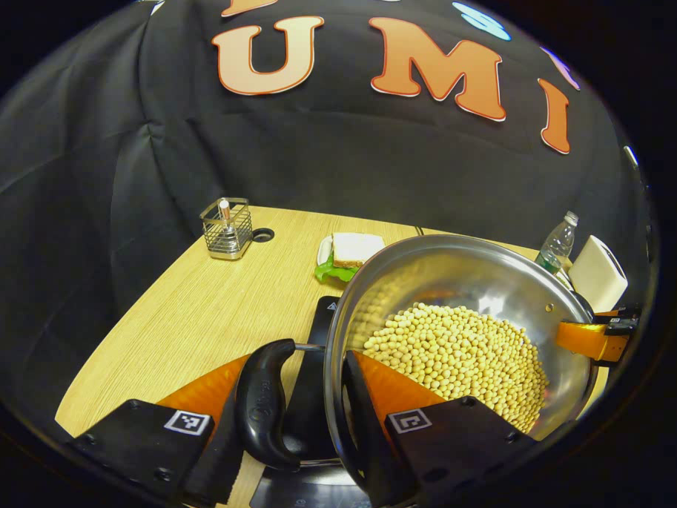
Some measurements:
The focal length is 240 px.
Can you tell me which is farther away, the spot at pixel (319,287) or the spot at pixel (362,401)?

spot at pixel (319,287)

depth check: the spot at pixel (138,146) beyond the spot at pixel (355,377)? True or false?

True

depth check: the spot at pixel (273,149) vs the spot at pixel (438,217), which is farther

spot at pixel (438,217)

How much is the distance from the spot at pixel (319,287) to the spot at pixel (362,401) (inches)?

11.9

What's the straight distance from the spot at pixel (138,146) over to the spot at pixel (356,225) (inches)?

25.8

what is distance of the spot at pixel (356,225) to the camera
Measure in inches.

23.1

